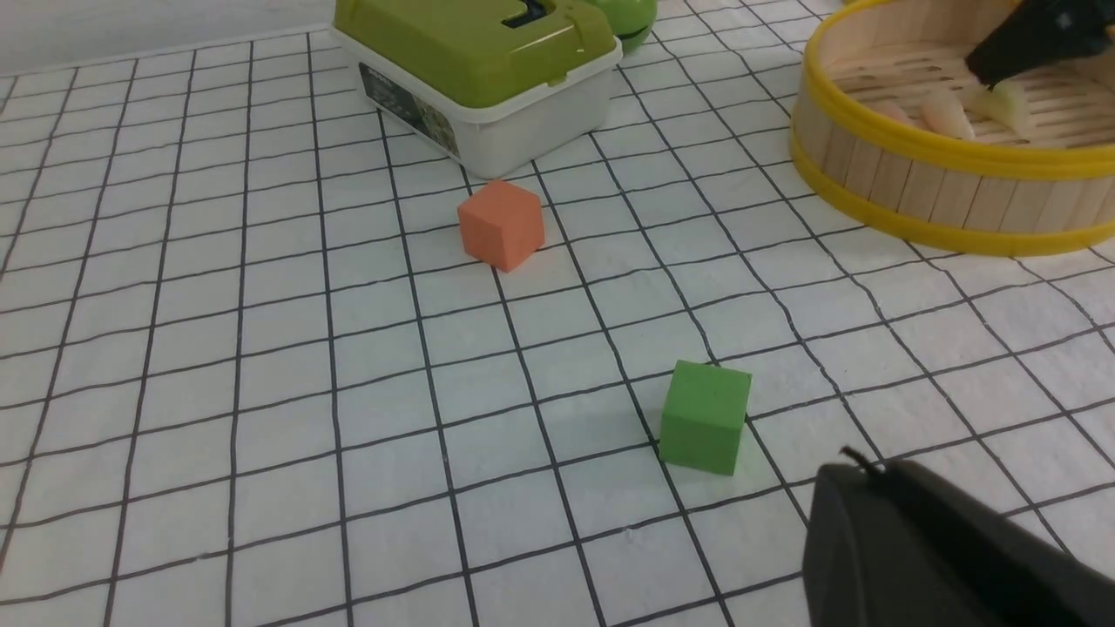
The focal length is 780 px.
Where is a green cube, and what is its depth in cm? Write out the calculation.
Position in the image: (706, 397)
Edge pixels: (693, 466), (713, 366)
Size in pixels = √((713 - 693)² + (466 - 366)²) = 102 px
Physical size ≈ 4.6 cm
Depth = focal length · physical size / size in pixels = 780 · 4.6 / 102 = 35.2 cm
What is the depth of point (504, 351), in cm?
41.9
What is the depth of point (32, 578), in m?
0.336
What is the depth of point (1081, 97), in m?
0.519
